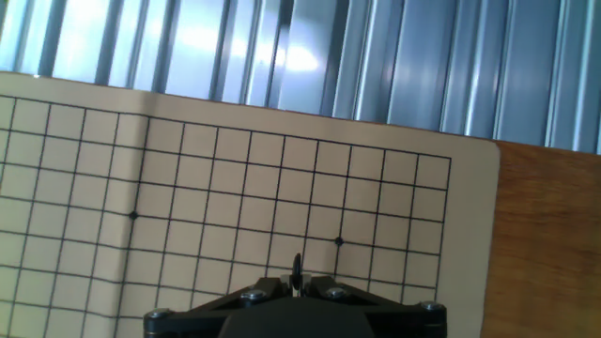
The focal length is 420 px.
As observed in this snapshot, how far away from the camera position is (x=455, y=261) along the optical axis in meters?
0.298

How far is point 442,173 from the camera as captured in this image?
0.301 meters

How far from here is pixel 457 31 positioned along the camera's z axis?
313 millimetres

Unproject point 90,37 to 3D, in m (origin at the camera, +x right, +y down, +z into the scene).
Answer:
(-0.151, -0.091, 0.302)

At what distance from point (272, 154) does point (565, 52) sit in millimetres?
229

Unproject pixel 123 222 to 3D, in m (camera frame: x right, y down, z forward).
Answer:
(-0.123, 0.039, 0.291)

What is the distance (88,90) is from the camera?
0.296 metres

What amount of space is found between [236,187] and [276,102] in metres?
0.067

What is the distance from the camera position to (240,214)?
0.294 metres

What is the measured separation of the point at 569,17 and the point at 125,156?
338mm

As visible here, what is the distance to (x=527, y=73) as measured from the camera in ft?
1.025

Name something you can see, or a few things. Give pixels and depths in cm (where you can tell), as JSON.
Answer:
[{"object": "board", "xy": [235, 188], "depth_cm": 29.5}, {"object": "star point", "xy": [339, 241], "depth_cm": 29.5}, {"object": "black stone", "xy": [296, 266]}]

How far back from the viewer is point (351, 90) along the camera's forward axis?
307 millimetres

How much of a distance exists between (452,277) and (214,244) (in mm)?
167

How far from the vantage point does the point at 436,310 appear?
12.0 centimetres
